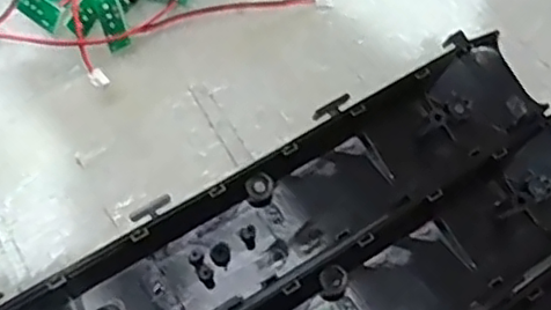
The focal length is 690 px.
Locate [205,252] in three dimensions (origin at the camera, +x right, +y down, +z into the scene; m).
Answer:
(-0.031, 0.044, 0.312)

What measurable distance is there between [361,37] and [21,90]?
0.175 metres

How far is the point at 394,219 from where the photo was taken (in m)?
0.293

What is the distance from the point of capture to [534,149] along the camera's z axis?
1.043 feet

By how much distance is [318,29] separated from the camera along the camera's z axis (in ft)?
1.187

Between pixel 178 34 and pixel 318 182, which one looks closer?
pixel 318 182

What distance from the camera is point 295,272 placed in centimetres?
28.8

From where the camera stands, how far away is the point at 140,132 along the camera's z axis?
340 mm

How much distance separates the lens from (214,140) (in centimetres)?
33.8

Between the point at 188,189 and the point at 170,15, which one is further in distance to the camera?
the point at 170,15

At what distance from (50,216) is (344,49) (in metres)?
0.166

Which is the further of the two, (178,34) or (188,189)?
(178,34)

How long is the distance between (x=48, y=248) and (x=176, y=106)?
89 mm

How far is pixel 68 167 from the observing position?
336 millimetres

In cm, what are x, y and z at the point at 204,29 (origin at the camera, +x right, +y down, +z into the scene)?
(-3.7, -6.7, 36.6)

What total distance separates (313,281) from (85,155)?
128mm

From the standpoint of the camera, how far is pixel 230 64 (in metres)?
0.357

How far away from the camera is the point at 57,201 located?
1.081 feet

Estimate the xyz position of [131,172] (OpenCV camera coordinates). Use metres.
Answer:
(-0.068, 0.008, 0.331)

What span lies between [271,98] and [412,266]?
109mm

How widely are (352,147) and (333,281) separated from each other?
6.8 cm
